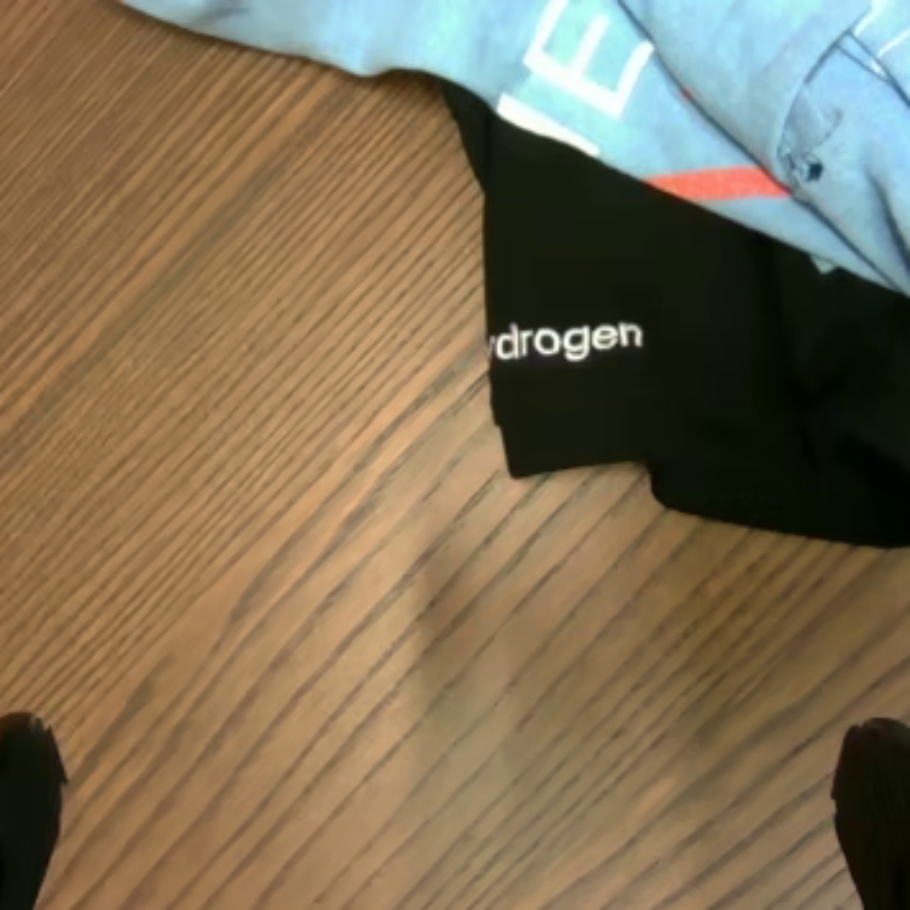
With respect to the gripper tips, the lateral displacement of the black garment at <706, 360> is 0.066 meters to the right.
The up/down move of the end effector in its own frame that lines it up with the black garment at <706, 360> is 0.005 meters up.
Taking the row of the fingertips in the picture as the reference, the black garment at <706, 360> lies above it.
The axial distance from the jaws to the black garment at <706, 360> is 0.135 meters.
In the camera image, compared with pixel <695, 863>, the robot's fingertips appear higher.
